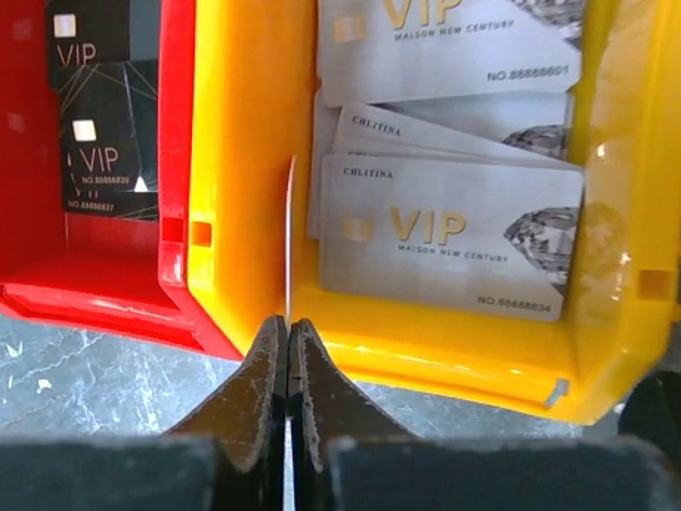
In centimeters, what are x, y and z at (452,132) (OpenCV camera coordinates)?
(3.9, -4.3, 20.4)

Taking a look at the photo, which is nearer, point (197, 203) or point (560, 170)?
point (197, 203)

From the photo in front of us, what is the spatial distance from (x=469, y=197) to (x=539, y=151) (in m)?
0.028

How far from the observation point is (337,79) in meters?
0.210

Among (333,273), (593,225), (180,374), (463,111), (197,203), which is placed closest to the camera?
(197,203)

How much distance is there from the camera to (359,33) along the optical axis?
0.205m

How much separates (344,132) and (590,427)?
14.1cm

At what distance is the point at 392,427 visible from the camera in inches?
3.19

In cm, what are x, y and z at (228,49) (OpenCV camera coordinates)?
(-3.0, -5.4, 15.1)

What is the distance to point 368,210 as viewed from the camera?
0.217 meters

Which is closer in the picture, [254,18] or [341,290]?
[254,18]

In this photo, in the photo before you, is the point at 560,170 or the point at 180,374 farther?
the point at 180,374

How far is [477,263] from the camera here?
21.1cm

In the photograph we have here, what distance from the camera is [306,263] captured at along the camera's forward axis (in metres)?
0.227

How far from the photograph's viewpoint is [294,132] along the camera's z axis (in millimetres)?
203

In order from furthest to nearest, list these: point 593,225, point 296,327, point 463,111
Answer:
point 463,111, point 593,225, point 296,327

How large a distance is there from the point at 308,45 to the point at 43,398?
224mm

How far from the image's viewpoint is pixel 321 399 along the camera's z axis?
0.091 metres

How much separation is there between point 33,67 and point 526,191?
8.03 inches

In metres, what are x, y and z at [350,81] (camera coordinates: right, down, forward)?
(0.003, -0.062, 0.209)

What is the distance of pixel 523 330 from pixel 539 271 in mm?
21

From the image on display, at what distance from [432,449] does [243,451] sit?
0.042 metres

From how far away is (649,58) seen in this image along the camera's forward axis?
0.425 feet
